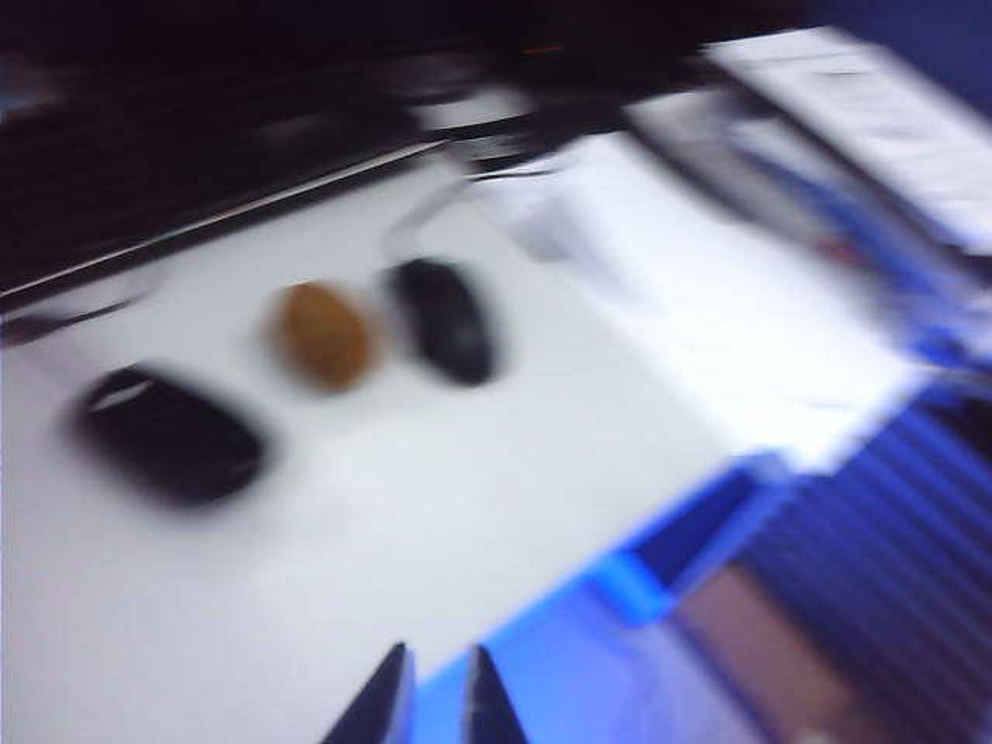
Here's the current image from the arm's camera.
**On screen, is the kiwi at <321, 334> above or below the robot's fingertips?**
Above.

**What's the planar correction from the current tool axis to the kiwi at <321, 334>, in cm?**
10.3 centimetres left, 9.8 centimetres down.

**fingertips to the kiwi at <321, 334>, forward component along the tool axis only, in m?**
~0.303 metres.

